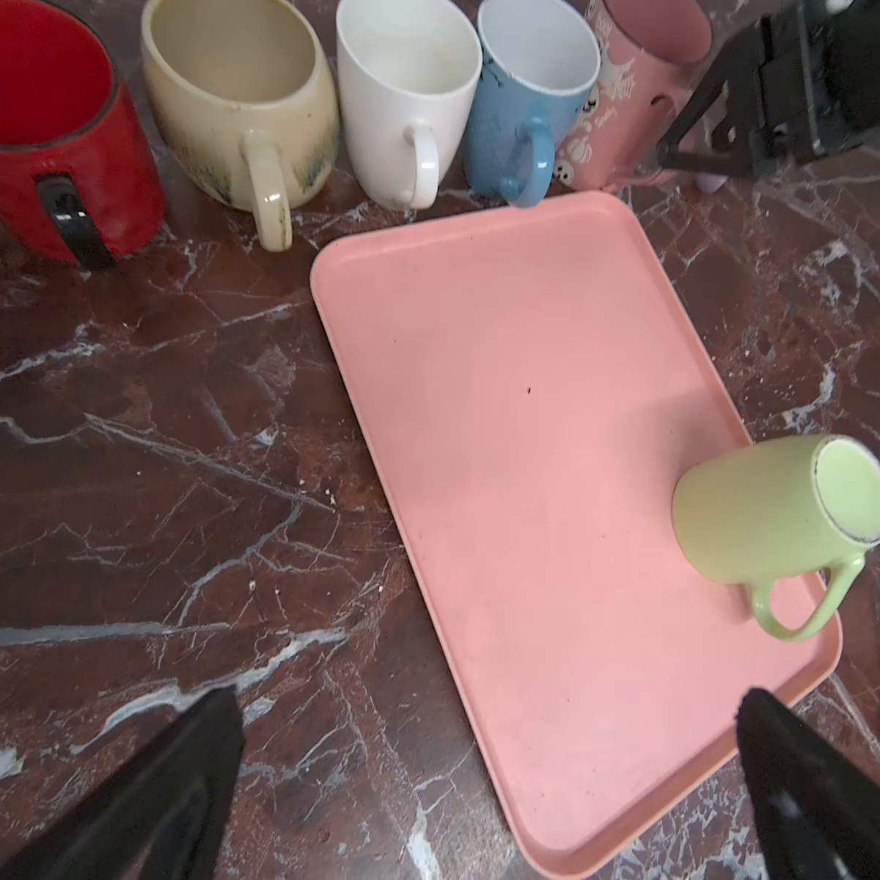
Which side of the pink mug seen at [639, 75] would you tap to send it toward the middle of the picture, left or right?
Right.
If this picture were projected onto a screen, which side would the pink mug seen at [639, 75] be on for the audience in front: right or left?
Right.
